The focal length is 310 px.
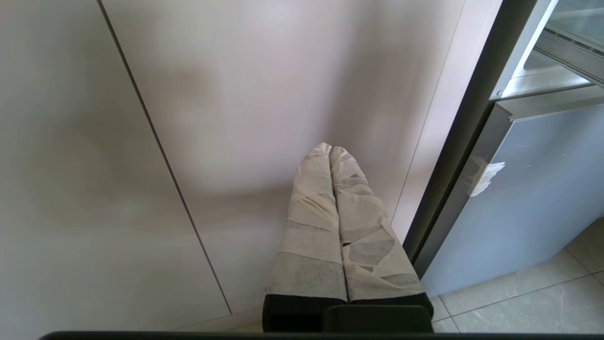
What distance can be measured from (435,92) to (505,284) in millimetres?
949

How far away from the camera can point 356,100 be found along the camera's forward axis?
48.2 centimetres

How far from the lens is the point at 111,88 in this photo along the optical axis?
365mm

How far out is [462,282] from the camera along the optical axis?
1.025 m

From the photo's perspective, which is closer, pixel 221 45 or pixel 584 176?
pixel 221 45

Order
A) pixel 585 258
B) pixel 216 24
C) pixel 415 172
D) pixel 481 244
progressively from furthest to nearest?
pixel 585 258 → pixel 481 244 → pixel 415 172 → pixel 216 24

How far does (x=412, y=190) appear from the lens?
2.319 ft

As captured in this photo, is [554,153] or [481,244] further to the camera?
[481,244]

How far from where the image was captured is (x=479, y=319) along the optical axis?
1.020 metres

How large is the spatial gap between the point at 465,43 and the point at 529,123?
0.596 ft

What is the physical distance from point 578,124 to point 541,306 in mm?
807

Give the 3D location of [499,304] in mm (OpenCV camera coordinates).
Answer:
(687, 458, 1054)

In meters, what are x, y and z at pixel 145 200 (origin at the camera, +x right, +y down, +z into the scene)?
(-0.253, 0.047, 0.501)

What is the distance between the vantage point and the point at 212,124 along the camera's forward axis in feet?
1.444

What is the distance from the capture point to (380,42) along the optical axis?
1.391 ft

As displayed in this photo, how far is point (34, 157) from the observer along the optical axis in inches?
15.62

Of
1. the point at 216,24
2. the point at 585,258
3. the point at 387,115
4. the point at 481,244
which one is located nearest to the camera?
the point at 216,24

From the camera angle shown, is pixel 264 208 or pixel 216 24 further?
pixel 264 208

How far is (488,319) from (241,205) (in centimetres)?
96.5

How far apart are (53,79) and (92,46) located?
0.061 metres

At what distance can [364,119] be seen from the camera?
0.515 m

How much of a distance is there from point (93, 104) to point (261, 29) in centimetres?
22.2

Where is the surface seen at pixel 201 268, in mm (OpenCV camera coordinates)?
(-221, 216, 687)
